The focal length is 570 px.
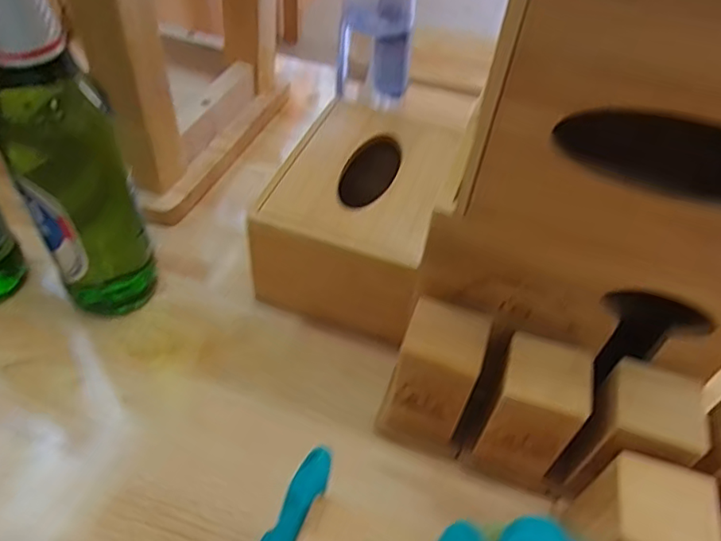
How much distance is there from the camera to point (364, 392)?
0.384m

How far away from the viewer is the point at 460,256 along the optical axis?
1.029 feet

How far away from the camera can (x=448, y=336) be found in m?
0.316

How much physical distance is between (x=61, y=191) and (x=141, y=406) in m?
0.147

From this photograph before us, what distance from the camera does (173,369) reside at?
383 millimetres

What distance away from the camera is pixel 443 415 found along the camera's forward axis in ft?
1.102

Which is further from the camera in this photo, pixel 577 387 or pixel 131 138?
pixel 131 138

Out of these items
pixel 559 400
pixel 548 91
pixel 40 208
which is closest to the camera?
pixel 548 91

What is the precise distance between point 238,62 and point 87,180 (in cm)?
27.5

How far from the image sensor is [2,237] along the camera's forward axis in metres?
0.386

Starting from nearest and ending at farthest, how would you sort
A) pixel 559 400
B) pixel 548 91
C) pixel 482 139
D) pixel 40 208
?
pixel 548 91 → pixel 482 139 → pixel 559 400 → pixel 40 208

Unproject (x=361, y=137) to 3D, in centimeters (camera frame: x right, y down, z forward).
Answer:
(0.0, -10.3, 43.9)

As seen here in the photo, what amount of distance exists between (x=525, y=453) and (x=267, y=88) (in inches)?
17.47

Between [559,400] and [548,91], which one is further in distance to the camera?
[559,400]

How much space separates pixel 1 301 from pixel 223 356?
0.181 meters

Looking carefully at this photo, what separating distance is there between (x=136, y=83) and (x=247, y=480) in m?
0.283

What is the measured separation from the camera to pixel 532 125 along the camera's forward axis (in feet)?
0.808

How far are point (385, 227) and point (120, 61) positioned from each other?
0.702ft

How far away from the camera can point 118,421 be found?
14.37 inches

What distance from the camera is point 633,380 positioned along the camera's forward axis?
1.009 ft

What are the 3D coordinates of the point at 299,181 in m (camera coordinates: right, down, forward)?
(-0.043, -0.062, 0.397)

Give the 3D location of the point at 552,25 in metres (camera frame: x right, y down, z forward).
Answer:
(0.070, -0.090, 0.214)

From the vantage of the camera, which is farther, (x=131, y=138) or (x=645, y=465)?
(x=131, y=138)
